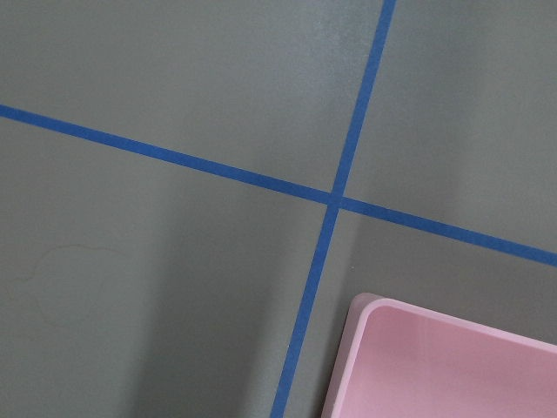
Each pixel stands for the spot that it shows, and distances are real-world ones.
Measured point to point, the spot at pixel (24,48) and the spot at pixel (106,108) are 9 cm apart.
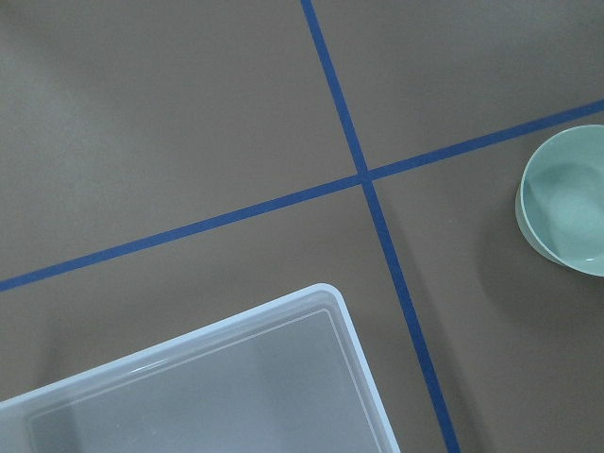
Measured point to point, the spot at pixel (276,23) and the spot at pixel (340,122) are 12 cm apart.
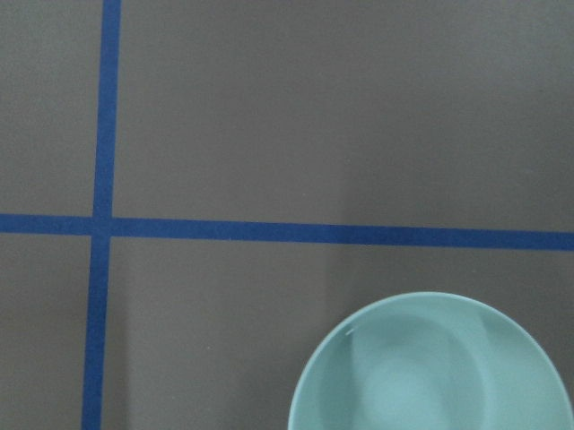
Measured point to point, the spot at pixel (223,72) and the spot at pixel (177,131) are 4 cm apart.
